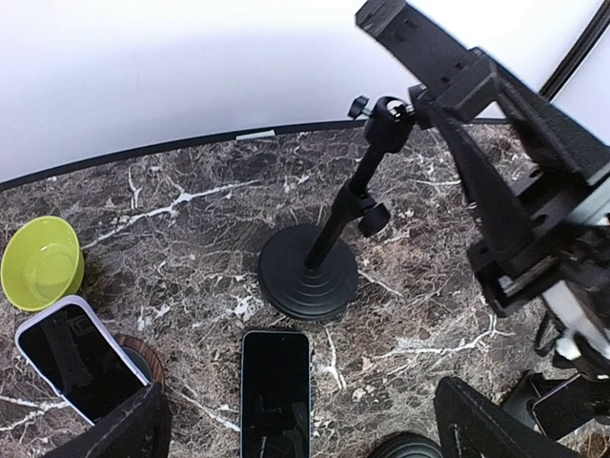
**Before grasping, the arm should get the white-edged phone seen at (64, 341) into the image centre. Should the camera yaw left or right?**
Left

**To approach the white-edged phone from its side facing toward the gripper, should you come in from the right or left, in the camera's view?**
Right

